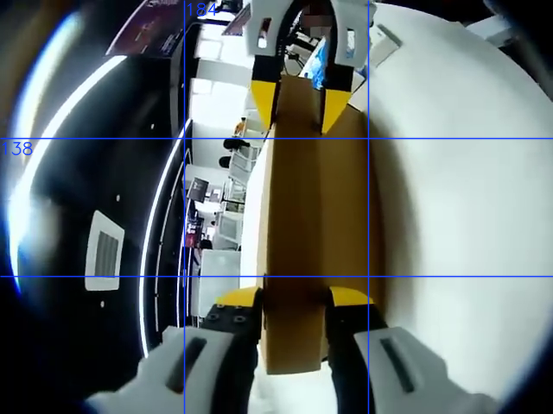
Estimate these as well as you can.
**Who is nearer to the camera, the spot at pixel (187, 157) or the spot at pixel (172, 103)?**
spot at pixel (172, 103)

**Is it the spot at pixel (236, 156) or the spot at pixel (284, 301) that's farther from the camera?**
spot at pixel (236, 156)

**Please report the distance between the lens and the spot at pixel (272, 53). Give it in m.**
0.10

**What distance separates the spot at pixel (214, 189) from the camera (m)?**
3.66

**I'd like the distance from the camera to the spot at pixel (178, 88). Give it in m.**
3.14

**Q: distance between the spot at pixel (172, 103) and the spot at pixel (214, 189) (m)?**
2.51

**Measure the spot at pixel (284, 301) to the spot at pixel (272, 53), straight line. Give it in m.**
0.18

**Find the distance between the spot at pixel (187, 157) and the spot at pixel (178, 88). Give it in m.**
2.44

